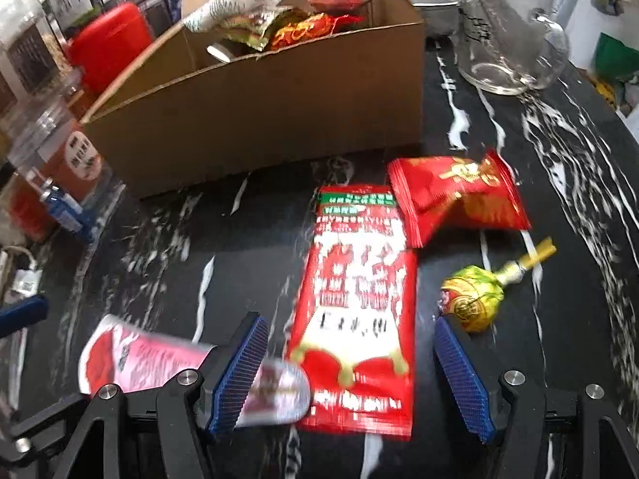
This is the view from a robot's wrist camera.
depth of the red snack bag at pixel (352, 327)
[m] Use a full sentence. The red snack bag at pixel (352, 327) lies at roughly 0.127 metres from the camera.
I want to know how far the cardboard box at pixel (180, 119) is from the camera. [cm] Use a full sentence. Measured from the camera, the cardboard box at pixel (180, 119) is 14.9 centimetres away.
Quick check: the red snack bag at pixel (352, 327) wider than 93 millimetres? no
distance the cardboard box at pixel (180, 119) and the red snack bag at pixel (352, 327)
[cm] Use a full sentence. As the crow flies, the cardboard box at pixel (180, 119) to the red snack bag at pixel (352, 327) is 15.3 centimetres.
